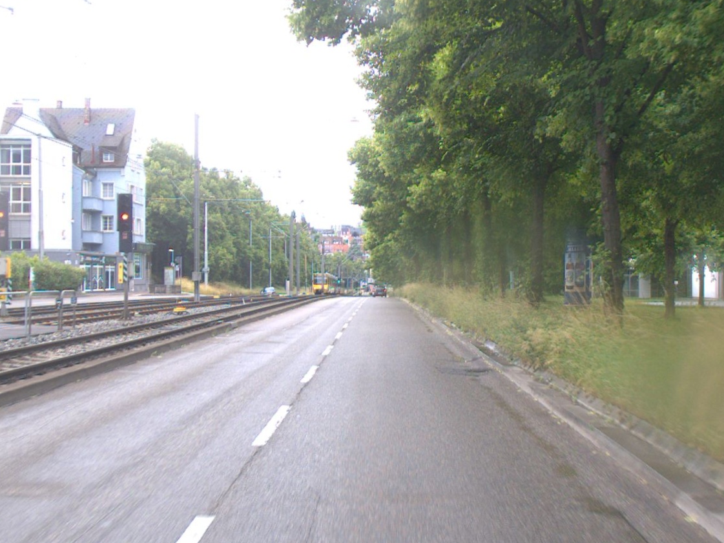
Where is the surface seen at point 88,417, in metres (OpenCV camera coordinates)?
(-3.00, 1.53, 11.60)

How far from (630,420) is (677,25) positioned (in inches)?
245

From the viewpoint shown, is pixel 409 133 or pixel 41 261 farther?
pixel 41 261

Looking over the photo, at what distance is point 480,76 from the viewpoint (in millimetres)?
17008

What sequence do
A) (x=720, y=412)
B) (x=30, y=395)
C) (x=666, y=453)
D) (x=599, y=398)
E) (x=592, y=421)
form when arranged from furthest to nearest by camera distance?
(x=30, y=395) → (x=599, y=398) → (x=592, y=421) → (x=666, y=453) → (x=720, y=412)

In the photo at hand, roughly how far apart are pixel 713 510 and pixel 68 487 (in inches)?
181

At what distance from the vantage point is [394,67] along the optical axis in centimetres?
1861

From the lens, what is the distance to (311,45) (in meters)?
17.3

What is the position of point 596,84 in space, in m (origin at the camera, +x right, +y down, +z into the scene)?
(3.69, -2.80, 16.24)

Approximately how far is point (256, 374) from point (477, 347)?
7551 mm

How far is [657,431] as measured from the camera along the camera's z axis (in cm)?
922

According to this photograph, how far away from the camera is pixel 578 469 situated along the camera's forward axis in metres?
8.93

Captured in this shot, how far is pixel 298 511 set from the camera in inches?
276

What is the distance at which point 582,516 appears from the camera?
23.4 ft

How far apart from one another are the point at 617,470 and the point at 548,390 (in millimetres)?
5251

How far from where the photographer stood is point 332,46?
1749 centimetres

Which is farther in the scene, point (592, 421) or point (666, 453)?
point (592, 421)

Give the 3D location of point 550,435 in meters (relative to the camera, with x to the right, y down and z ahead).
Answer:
(1.96, 1.63, 10.80)

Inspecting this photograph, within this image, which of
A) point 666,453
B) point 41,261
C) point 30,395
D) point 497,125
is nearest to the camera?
point 666,453

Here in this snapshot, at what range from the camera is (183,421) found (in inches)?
443

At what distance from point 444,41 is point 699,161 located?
12.8 meters

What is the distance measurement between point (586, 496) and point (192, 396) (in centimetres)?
718

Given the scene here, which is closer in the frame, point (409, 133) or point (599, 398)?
point (599, 398)
